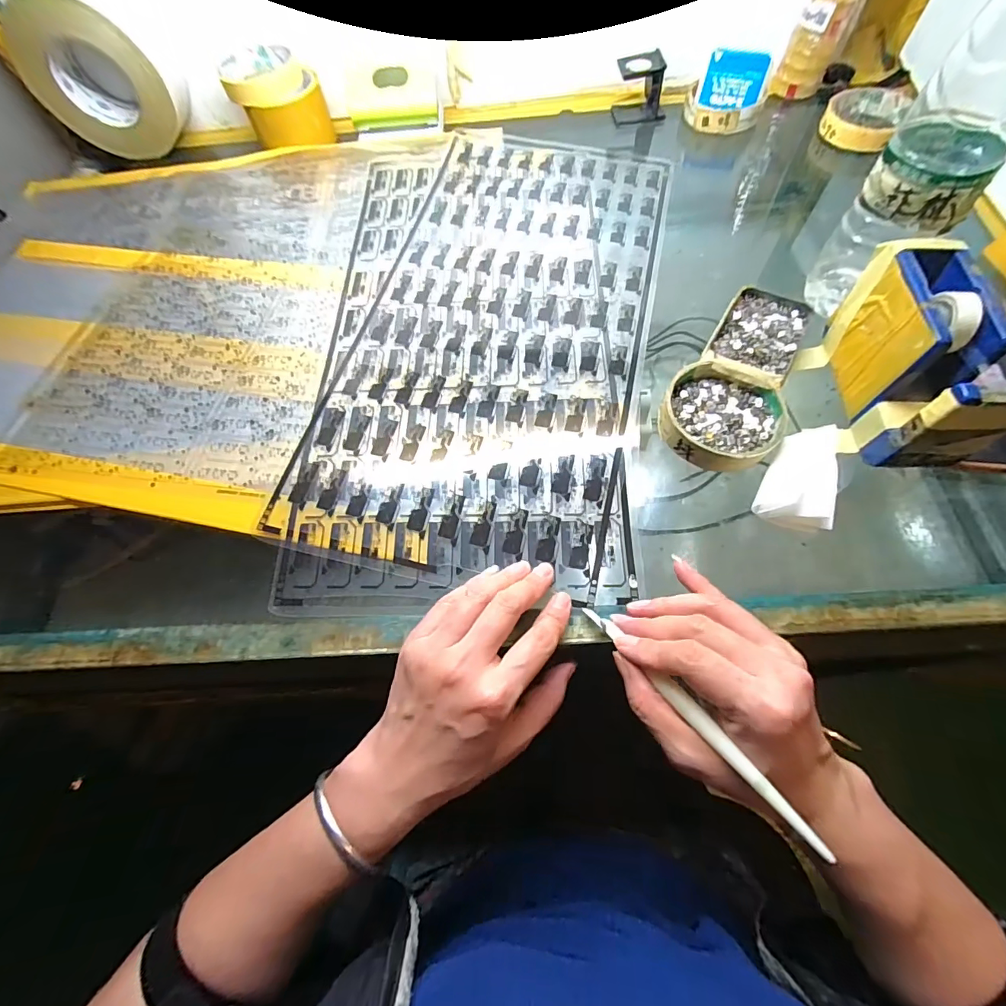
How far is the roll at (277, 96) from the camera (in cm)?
51.2
